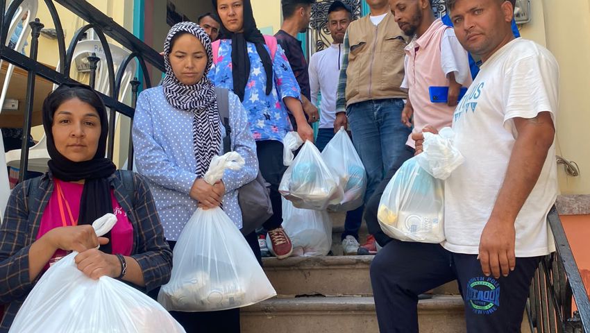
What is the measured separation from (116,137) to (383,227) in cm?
438

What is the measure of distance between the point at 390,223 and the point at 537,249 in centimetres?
55

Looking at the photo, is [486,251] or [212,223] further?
[212,223]

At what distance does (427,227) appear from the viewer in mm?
2268

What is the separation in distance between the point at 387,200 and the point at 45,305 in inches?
52.0

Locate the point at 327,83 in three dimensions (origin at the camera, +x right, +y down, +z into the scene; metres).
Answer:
(0.28, -0.71, 4.91)

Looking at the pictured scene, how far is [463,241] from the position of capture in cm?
217

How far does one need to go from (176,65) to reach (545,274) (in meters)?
1.98

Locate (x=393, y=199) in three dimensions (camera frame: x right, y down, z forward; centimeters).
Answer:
(40, 13, 233)

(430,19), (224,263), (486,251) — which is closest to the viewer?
(486,251)

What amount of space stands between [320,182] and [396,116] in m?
0.70

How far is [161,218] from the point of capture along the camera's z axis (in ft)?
8.97

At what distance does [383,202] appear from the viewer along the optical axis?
2.37 metres

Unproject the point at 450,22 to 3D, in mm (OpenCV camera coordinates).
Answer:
(900, -835, 3328)

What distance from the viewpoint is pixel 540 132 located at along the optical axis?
2.03 meters

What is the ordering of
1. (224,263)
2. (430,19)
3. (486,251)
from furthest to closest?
(430,19) > (224,263) > (486,251)

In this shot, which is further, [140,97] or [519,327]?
[140,97]

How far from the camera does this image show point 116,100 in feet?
10.6

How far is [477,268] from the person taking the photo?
212 centimetres

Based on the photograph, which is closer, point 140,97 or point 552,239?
point 552,239

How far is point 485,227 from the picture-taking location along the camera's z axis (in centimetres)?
206

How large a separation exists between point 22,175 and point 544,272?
2213 millimetres

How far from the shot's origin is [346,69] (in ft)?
13.6
